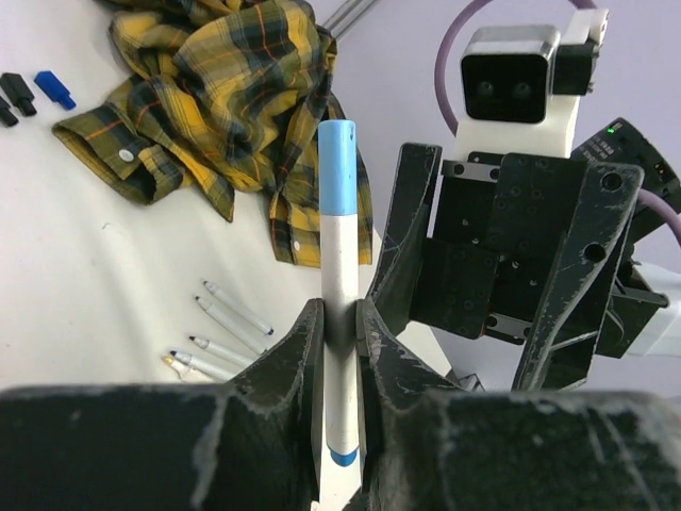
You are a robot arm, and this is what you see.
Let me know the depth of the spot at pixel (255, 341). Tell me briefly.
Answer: Roughly 38.9 centimeters.
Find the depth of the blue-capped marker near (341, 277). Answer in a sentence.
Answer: The camera is 13.6 centimeters from the blue-capped marker near (341, 277).
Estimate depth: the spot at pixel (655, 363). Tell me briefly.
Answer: Depth: 65.7 centimeters.
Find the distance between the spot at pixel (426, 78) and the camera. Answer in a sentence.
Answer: It's 77.6 centimeters away.
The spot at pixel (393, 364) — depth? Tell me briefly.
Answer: Somewhere near 8.8 centimeters.
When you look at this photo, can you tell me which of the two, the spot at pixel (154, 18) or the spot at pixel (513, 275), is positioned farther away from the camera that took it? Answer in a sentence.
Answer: That would be the spot at pixel (154, 18).
